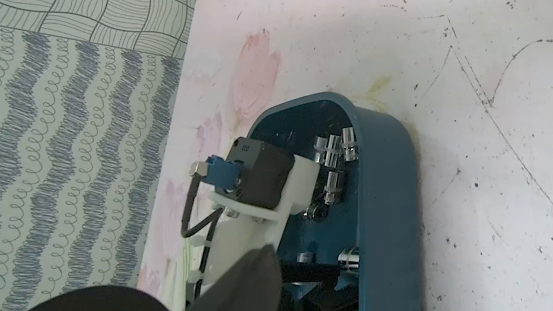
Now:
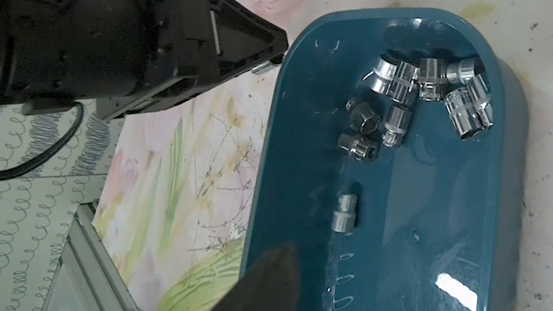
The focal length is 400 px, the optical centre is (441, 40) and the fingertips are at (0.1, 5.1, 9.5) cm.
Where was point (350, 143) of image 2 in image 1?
[303, 208]
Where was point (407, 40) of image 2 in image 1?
[336, 116]
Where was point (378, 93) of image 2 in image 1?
[319, 163]
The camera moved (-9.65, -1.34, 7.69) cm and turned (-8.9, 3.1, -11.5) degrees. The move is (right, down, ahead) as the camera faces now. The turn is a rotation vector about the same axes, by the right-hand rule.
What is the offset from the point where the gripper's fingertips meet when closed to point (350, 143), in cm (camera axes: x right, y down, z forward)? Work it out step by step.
Match in image 1: (303, 208)
Lens distortion: small
Corrected for the turn = (303, 208) rotated by (8.9, -3.1, 11.5) degrees = (261, 110)
Parallax in x = 261 - 350 = -89 px
Pixels from centre = 261 - 441 = -180 px
Depth = (focal length * move right - pixels from centre * move ahead) / parallax = (400 * (-9.65) - (-180) * 7.69) / (-89) = (-3860 - (-1384.2)) / (-89) = -2475.8 / (-89) = 27.8 cm
Right of the camera ~ -6.4 cm
Down from the camera ~ 6.7 cm
From the fingertips = (right, down, depth) - fingertips = (-6.4, 6.7, 27.8) - (0.1, 5.1, 9.5) = (-6.5, 1.6, 18.3) cm
Between the fingers? no
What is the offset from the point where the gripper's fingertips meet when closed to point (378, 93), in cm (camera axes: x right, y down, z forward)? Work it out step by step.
Match in image 1: (319, 163)
Lens distortion: small
Corrected for the turn = (319, 163) rotated by (8.9, -3.1, 11.5) degrees = (283, 71)
Parallax in x = 283 - 378 = -95 px
Pixels from centre = 283 - 441 = -158 px
Depth = (focal length * move right - pixels from centre * move ahead) / parallax = (400 * (-9.65) - (-158) * 7.69) / (-95) = (-3860 - (-1215.02)) / (-95) = -2644.98 / (-95) = 27.8 cm
Right of the camera ~ -4.4 cm
Down from the camera ~ 3.4 cm
From the fingertips = (right, down, depth) - fingertips = (-4.4, 3.4, 27.8) - (0.1, 5.1, 9.5) = (-4.5, -1.7, 18.3) cm
Between the fingers? no
